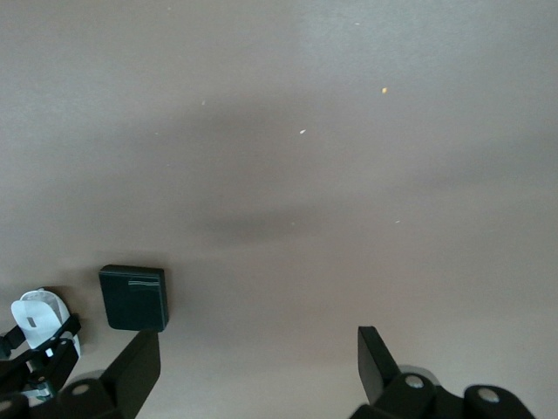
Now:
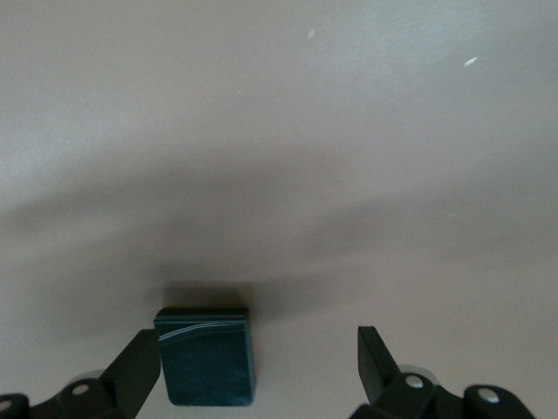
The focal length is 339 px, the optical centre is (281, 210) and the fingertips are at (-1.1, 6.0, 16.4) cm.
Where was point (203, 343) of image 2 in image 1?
[132, 291]
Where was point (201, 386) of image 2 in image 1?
[130, 317]
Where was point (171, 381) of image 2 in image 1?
[110, 312]
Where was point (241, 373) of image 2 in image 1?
[156, 311]
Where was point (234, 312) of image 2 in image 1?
[153, 271]
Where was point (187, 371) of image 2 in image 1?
[121, 307]
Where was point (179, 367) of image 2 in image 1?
[116, 304]
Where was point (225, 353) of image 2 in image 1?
[146, 297]
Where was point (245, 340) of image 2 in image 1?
[159, 291]
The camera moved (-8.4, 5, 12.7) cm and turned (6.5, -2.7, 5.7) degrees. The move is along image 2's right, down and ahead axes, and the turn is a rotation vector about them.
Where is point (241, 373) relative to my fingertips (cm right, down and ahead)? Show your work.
Same point in image 1: (156, 311)
Lens distortion: small
With the camera's turn undone = (156, 311) rotated by (-6.5, 2.7, -5.7) degrees = (182, 364)
Disparity in x = 182 − 241 = -59 px
Pixels from centre = 182 − 281 = -99 px
Depth = (focal length × move right − pixels from centre × move ahead) / disparity = (339 × (-8.4) − (-99) × 12.7) / (-59) = (-2847.6 − (-1257.3)) / (-59) = -1590.3 / (-59) = 27.0 cm
Right of the camera = (x − centre x) × depth / focal length = (241 − 281) × 27.0 / 339 = -3.2 cm
Down from the camera = (y − centre y) × depth / focal length = (373 − 210) × 27.0 / 339 = 13.0 cm
Offset = (right, down, depth) − fingertips = (-3.2, 13.0, 27.0) − (-1.1, 6.0, 16.4) = (-2.1, 7.0, 10.6) cm
If I closed now, would that point be between the fingertips? no
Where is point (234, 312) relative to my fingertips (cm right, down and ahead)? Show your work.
Same point in image 1: (153, 271)
Lens distortion: small
With the camera's turn undone = (153, 271) rotated by (-6.5, 2.7, -5.7) degrees = (176, 322)
Disparity in x = 176 − 234 = -58 px
Pixels from centre = 176 − 281 = -105 px
Depth = (focal length × move right − pixels from centre × move ahead) / disparity = (339 × (-8.4) − (-105) × 12.7) / (-58) = (-2847.6 − (-1333.5)) / (-58) = -1514.1 / (-58) = 26.1 cm
Right of the camera = (x − centre x) × depth / focal length = (234 − 281) × 26.1 / 339 = -3.6 cm
Down from the camera = (y − centre y) × depth / focal length = (312 − 210) × 26.1 / 339 = 7.9 cm
Offset = (right, down, depth) − fingertips = (-3.6, 7.9, 26.1) − (-1.1, 6.0, 16.4) = (-2.5, 1.9, 9.7) cm
If I closed now, would that point be between the fingertips? no
